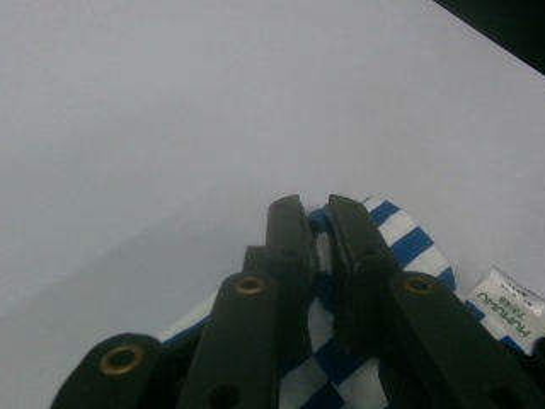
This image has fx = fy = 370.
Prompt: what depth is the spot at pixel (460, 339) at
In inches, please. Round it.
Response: About 2 in.

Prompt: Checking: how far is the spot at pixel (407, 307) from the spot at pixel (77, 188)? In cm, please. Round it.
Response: About 13 cm.

